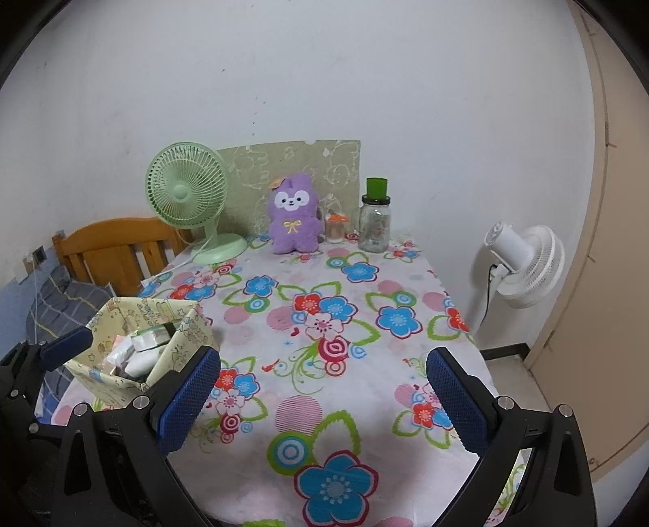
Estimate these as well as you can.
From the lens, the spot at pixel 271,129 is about 24 inches away.
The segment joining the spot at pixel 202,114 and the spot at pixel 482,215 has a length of 37 inches.
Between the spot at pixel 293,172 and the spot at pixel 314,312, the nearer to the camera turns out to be the spot at pixel 314,312.
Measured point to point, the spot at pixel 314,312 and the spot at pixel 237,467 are 11 inches apart.
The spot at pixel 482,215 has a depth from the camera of 28 inches.
